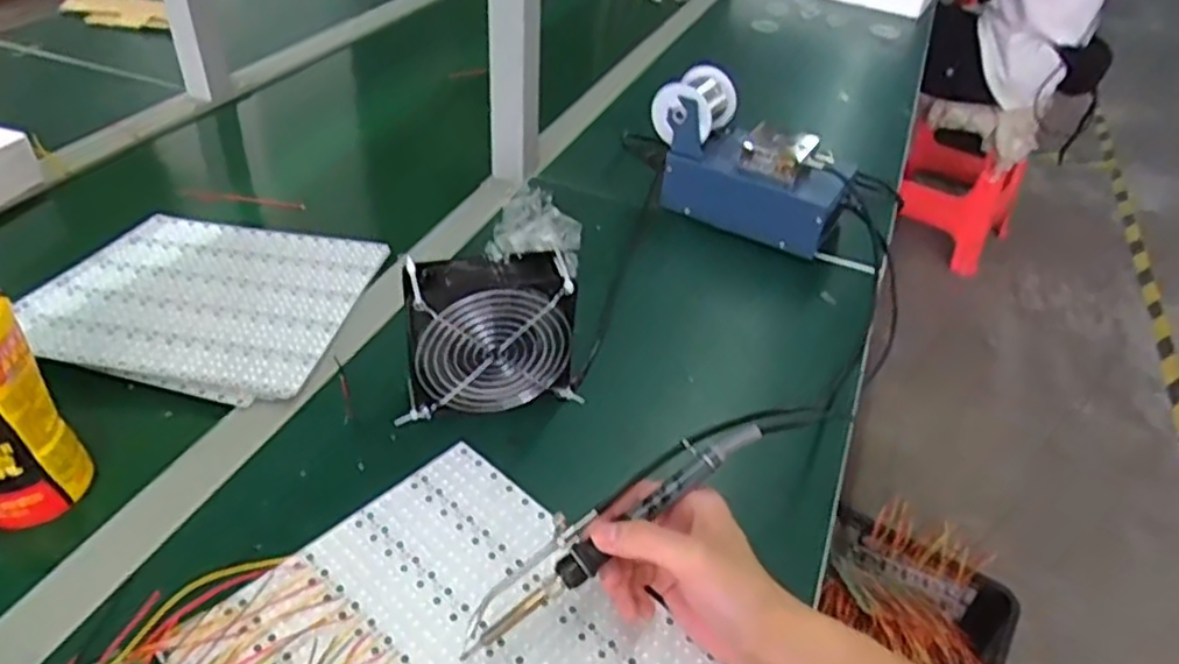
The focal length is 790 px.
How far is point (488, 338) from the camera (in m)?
0.556
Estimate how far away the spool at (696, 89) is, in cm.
82.3
